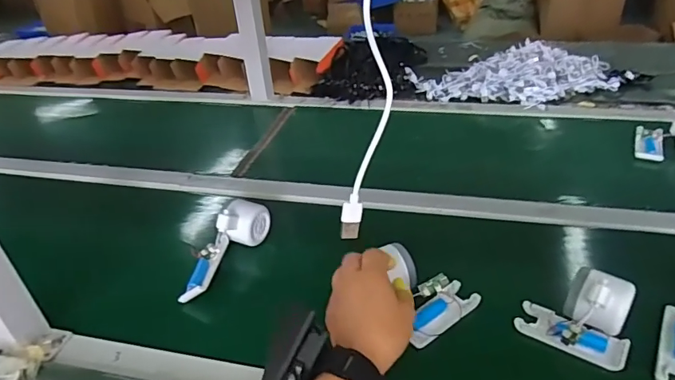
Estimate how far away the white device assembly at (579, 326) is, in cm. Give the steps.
Endpoints: (523, 301), (630, 346)
True size ≈ 12.0 cm
Apparent size = √((630 - 523)² + (346 - 301)²) = 116 px
Focal length ≈ 480 px
Depth = focal length · true size / apparent size = 480 · 12.0 / 116 = 49.7 cm
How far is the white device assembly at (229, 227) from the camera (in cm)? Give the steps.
Endpoints: (268, 209), (177, 300)
True size ≈ 16.9 cm
Apparent size = √((268 - 177)² + (300 - 209)²) = 129 px
Depth = focal length · true size / apparent size = 480 · 16.9 / 129 = 62.9 cm
